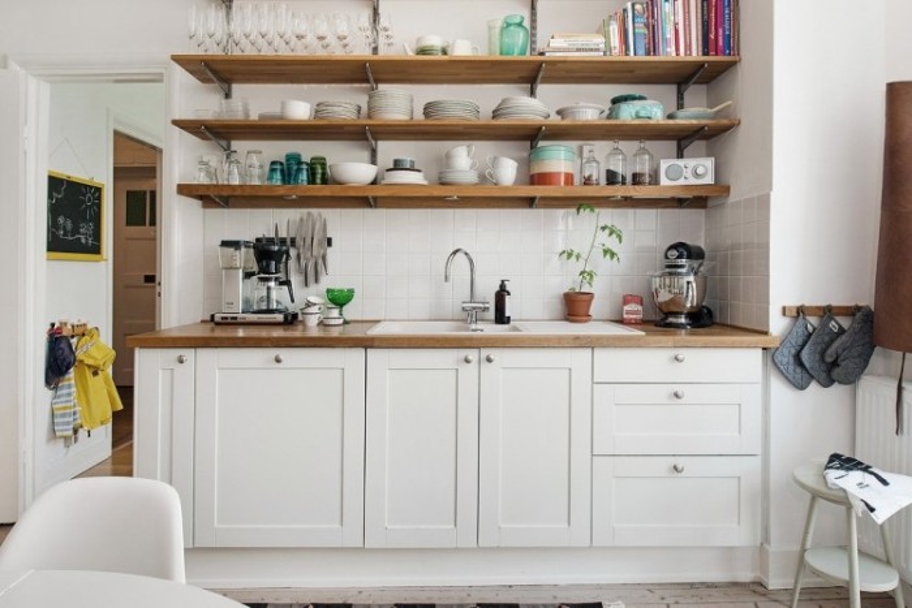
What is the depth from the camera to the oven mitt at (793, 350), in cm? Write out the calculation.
Edge pixels: (801, 312), (798, 390)
Actual size parallel to the image plane ~ 28.7 cm
Size in pixels = sqrt((801 - 798)**2 + (390 - 312)**2) = 78 px
Focal length ~ 590 px
Distance = focal length * actual size / size in pixels = 590 * 28.7 / 78 = 217.1 cm
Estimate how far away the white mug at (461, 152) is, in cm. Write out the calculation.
Edge pixels: (446, 152), (474, 151)
Actual size parallel to the image plane ~ 12.1 cm
Size in pixels = sqrt((474 - 446)**2 + (152 - 151)**2) = 28 px
Distance = focal length * actual size / size in pixels = 590 * 12.1 / 28 = 255.0 cm
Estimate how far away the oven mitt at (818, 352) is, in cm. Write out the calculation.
Edge pixels: (829, 309), (815, 382)
Actual size parallel to the image plane ~ 27.3 cm
Size in pixels = sqrt((829 - 815)**2 + (382 - 309)**2) = 74 px
Distance = focal length * actual size / size in pixels = 590 * 27.3 / 74 = 217.7 cm
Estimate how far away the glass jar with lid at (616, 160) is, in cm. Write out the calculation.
Edge pixels: (615, 141), (615, 185)
Actual size parallel to the image plane ~ 20.1 cm
Size in pixels = 185 - 141 = 44 px
Distance = focal length * actual size / size in pixels = 590 * 20.1 / 44 = 269.5 cm
